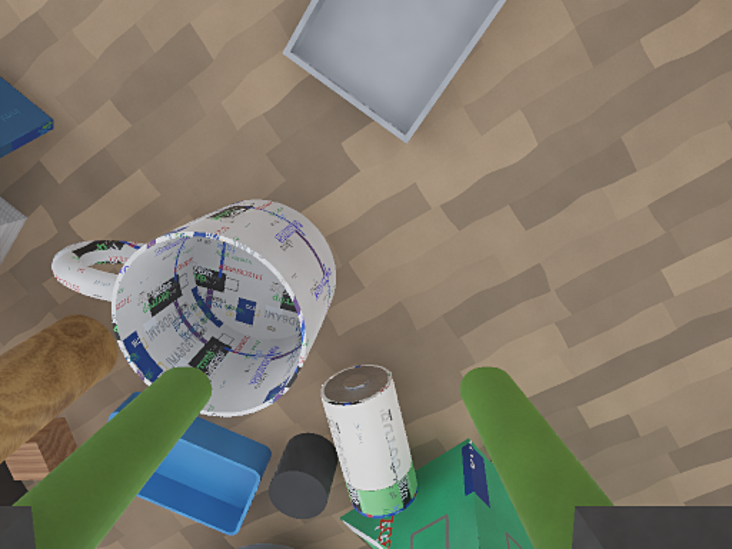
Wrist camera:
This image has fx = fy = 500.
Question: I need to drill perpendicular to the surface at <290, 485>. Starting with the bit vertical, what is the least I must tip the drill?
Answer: 0 deg

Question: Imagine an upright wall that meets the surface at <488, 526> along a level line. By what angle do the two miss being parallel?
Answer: 0 deg

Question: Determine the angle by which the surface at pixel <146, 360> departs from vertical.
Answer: 0 deg

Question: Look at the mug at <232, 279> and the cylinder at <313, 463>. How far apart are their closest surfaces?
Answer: 5.3cm

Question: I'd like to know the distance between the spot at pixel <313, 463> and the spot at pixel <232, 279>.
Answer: 9.5cm

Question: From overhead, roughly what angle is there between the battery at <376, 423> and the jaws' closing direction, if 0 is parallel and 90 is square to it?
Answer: 77 deg

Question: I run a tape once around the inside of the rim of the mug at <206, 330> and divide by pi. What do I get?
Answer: 6.7cm

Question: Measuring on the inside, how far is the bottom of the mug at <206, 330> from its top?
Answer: 5.7cm

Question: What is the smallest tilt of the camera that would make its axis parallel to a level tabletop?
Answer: 69 deg

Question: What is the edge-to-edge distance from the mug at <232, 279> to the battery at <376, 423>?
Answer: 2.2cm

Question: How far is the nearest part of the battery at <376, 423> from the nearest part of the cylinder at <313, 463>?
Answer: 0.7cm

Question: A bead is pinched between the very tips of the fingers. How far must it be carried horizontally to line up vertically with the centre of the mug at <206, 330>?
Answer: 5.5cm

